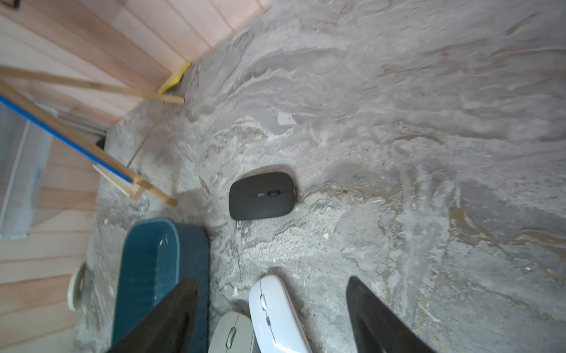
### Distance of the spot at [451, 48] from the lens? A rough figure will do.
0.20 m

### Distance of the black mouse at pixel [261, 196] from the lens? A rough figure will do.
0.28 m

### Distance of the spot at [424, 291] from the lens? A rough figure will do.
0.18 m

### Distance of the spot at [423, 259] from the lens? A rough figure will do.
0.18 m

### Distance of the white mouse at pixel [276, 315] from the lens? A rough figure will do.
0.23 m

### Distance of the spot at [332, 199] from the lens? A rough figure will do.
0.24 m

